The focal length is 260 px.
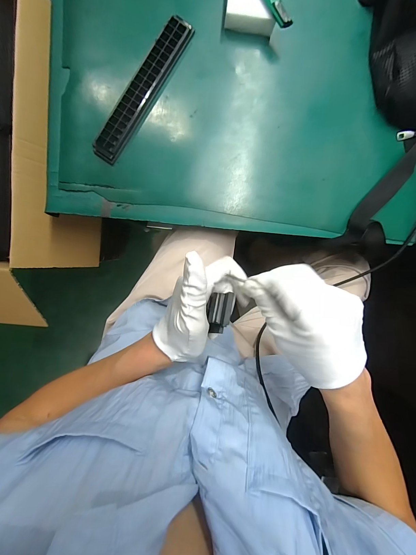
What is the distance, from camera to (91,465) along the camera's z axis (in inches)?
7.06

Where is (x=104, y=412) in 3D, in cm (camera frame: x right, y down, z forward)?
(-8.6, 11.3, 21.4)

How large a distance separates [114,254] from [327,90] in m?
0.944

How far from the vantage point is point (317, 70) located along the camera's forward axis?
1.334ft

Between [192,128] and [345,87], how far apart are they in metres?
0.256

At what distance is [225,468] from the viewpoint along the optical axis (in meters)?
0.202

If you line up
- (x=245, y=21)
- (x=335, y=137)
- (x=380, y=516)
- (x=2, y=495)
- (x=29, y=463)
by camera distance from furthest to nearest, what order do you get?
(x=335, y=137) → (x=245, y=21) → (x=380, y=516) → (x=29, y=463) → (x=2, y=495)

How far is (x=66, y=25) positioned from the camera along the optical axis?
39.0 centimetres

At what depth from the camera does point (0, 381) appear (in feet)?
3.991

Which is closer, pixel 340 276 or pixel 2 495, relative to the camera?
pixel 2 495

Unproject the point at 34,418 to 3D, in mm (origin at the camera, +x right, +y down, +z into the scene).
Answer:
(-191, 156, 281)

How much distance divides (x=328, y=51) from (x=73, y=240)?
58.7 cm

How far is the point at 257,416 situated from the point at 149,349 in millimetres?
130

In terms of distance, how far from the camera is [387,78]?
0.389 m

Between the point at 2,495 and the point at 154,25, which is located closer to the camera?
the point at 2,495

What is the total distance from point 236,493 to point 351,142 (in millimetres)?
519

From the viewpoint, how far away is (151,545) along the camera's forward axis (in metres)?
0.133

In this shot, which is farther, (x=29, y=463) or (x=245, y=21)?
(x=245, y=21)

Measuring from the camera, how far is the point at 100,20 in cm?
39.3

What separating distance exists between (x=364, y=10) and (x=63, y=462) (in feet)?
2.242

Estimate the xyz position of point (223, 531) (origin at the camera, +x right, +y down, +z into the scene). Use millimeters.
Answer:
(9, 149, 149)

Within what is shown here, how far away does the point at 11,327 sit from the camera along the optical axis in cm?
114.5

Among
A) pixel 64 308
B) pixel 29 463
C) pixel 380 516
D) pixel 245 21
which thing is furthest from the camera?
pixel 64 308
